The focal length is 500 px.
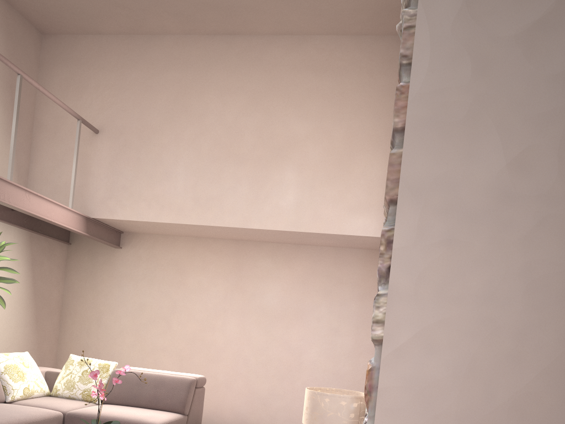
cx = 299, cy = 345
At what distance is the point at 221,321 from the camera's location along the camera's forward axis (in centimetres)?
599

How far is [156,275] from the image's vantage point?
612 cm

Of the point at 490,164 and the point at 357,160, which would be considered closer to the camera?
the point at 490,164

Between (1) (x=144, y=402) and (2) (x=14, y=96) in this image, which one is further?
(2) (x=14, y=96)

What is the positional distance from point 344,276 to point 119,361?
9.67 ft

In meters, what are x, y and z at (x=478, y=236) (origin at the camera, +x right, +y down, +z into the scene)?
(0.18, -0.11, 0.50)

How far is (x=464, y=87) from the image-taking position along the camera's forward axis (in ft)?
1.67

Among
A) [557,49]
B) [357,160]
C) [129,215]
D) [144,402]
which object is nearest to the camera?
[557,49]

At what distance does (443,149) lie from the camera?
51cm

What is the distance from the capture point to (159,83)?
17.8ft

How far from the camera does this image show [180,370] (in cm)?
606

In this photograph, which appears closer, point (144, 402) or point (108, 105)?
point (144, 402)

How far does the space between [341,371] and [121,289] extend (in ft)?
9.53

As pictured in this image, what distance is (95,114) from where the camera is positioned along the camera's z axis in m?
5.53

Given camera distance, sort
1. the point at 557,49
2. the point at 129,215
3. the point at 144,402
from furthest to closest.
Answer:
the point at 129,215 > the point at 144,402 > the point at 557,49

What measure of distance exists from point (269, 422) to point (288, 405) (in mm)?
304

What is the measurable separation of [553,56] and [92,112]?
6094mm

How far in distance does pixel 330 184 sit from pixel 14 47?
3649 mm

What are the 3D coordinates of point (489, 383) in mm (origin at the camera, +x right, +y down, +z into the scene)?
(191, 38, 502)

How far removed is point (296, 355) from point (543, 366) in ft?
17.6

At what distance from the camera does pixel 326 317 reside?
578 cm

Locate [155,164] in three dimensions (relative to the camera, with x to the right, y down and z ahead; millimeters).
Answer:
(-1554, -1957, 5412)

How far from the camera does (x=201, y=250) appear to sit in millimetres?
6037
